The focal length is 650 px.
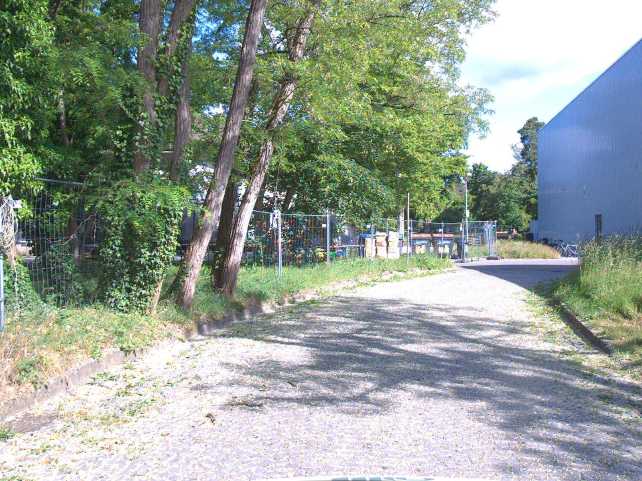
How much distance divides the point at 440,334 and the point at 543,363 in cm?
220

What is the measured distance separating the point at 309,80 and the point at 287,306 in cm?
477

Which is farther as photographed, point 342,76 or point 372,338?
point 342,76

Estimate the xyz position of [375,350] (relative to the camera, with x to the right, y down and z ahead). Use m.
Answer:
(0.70, 1.33, 8.21)

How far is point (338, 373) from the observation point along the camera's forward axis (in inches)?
273

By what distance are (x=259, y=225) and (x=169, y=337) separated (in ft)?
45.8

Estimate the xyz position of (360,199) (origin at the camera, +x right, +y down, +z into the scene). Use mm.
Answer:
(1285, -1279, 21117)

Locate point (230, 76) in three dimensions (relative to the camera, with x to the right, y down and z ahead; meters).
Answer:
(-1.59, -2.77, 11.53)

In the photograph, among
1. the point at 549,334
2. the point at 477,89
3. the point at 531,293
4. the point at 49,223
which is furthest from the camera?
the point at 477,89

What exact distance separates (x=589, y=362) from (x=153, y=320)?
5834 mm

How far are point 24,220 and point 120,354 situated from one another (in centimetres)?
185

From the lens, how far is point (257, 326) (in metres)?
10.4

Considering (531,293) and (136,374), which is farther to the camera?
(531,293)

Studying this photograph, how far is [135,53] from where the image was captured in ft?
24.7

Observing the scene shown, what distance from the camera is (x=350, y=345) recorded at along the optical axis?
8.73 meters

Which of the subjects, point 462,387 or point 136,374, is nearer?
point 462,387

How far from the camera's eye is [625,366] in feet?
24.9

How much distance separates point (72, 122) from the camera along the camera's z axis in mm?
18861

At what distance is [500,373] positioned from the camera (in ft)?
22.7

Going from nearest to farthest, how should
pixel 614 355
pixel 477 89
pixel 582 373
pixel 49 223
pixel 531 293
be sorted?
pixel 582 373 < pixel 614 355 < pixel 49 223 < pixel 531 293 < pixel 477 89

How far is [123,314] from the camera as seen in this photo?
9.12m

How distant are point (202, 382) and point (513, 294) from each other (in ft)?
34.7

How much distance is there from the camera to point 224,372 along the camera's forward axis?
708 centimetres
